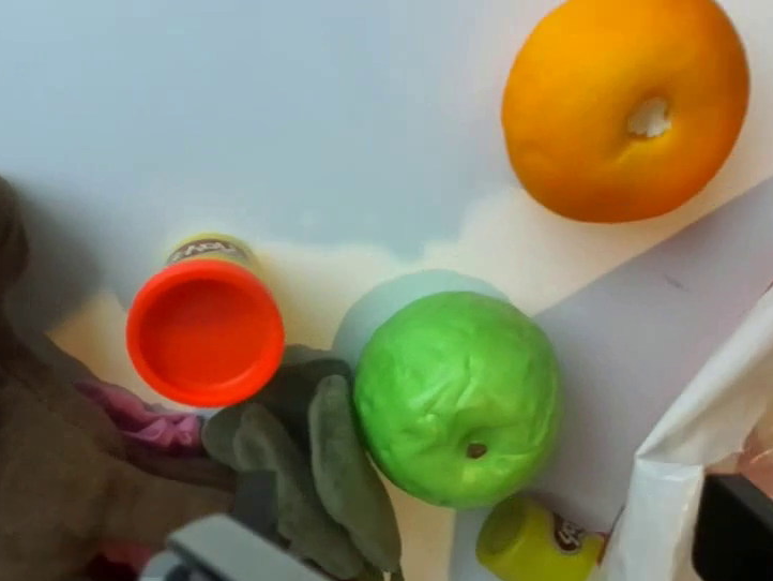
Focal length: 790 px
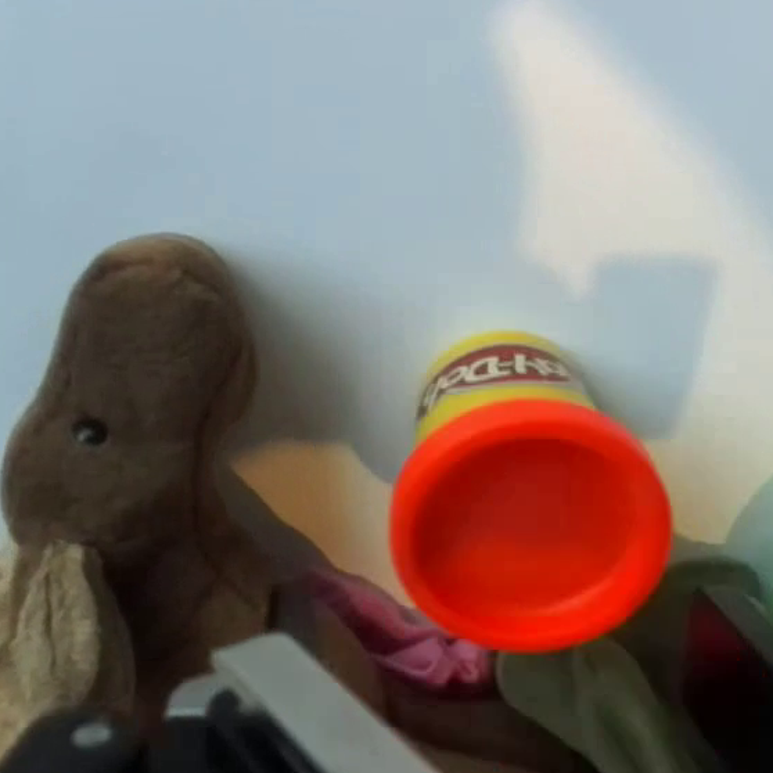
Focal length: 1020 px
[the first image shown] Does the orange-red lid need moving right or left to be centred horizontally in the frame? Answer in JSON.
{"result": "right"}
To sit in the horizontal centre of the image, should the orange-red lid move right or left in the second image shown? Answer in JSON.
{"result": "left"}
